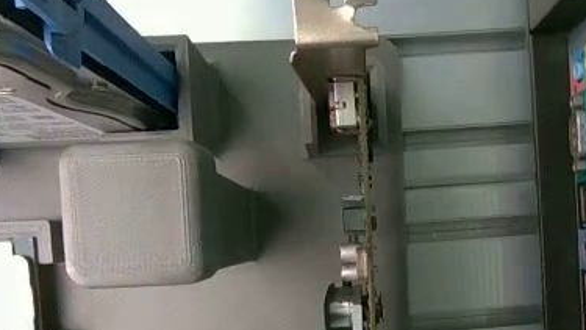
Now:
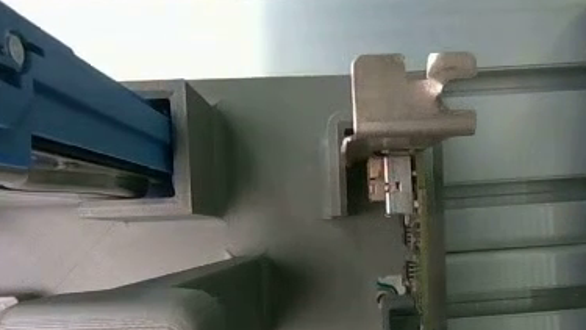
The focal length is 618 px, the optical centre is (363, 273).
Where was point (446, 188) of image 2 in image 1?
[405, 133]
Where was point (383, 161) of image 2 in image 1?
[334, 87]
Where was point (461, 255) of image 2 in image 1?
[420, 190]
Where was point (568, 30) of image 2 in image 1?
[505, 0]
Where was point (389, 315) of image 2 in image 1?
[346, 211]
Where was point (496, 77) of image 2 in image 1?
[445, 40]
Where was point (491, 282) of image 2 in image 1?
[444, 212]
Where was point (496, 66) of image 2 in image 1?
[445, 31]
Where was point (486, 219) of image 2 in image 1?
[439, 159]
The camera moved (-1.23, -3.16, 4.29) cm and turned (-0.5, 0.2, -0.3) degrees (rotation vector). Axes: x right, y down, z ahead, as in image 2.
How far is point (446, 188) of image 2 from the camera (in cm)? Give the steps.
Same point in image 1: (405, 133)
Lens distortion: small
With the camera's turn undone = (405, 133) rotated by (0.5, -0.2, 0.3) degrees = (404, 128)
Shift in y = 128 - 188 = -60 px
Pixels from centre = 128 - 273 = -145 px
Depth = (focal length * move down - pixels from centre * move ahead) / shift = (618 * (-3.16) - (-145) * 4.29) / (-60) = (-1952.88 - (-622.05)) / (-60) = -1330.83 / (-60) = 22.2 cm
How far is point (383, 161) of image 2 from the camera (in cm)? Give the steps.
Same point in image 1: (334, 87)
Lens distortion: small
With the camera's turn undone = (334, 87) rotated by (0.5, -0.2, 0.3) degrees = (333, 81)
Shift in y = 81 - 161 = -80 px
Pixels from centre = 81 - 273 = -192 px
Depth = (focal length * move down - pixels from centre * move ahead) / shift = (618 * (-3.16) - (-192) * 4.29) / (-80) = (-1952.88 - (-823.68)) / (-80) = -1129.2 / (-80) = 14.1 cm
